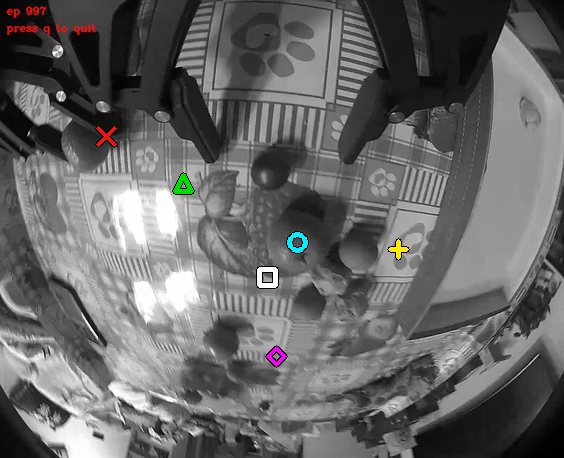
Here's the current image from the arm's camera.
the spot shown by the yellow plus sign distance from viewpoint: 149 millimeters
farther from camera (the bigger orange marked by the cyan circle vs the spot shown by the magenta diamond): the spot shown by the magenta diamond
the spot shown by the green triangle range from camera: 130 millimeters
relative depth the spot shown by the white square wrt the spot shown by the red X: 73 millimeters
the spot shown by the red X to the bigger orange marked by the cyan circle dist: 126 millimeters
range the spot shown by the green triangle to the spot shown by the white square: 91 millimeters
